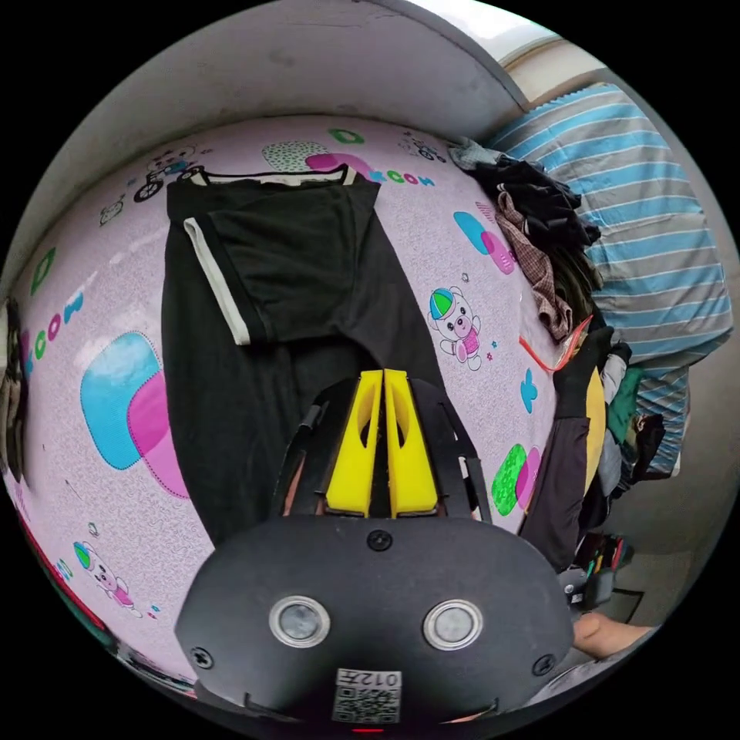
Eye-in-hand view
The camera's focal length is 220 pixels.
Input: Judging from the image, how far is the spot at pixel (515, 517) from the black shorts at (254, 308)?
Output: The real-world distance between the spot at pixel (515, 517) and the black shorts at (254, 308) is approximately 65.4 cm.
Input: How far does the spot at pixel (381, 298) sit from the spot at pixel (261, 259)?
Output: From the spot at pixel (261, 259) to the spot at pixel (381, 298) it is 15.8 cm.
Input: Where along the depth axis is the black shorts at (254, 308), counting from the camera?
Output: From the viewpoint of this photo, the black shorts at (254, 308) are 20.3 cm away.
Input: camera to the spot at pixel (515, 517) distance pls
Output: In this image, the depth of the spot at pixel (515, 517) is roughly 38.8 cm.
Input: closest to cam between the spot at pixel (381, 298) and the spot at pixel (261, 259)?
Output: For the spot at pixel (381, 298) versus the spot at pixel (261, 259), closer to the camera is the spot at pixel (261, 259).
Input: What's the camera's distance to the spot at pixel (297, 403)?
Output: Judging by eye, the spot at pixel (297, 403) is 22.8 cm from the camera.
Input: Given the spot at pixel (413, 486) and the spot at pixel (294, 355), return the one closer to the camera.
Output: Between the spot at pixel (413, 486) and the spot at pixel (294, 355), the one closer to the camera is the spot at pixel (413, 486).
Input: The spot at pixel (344, 255) — depth?
Output: In this image, the depth of the spot at pixel (344, 255) is roughly 25.7 cm.
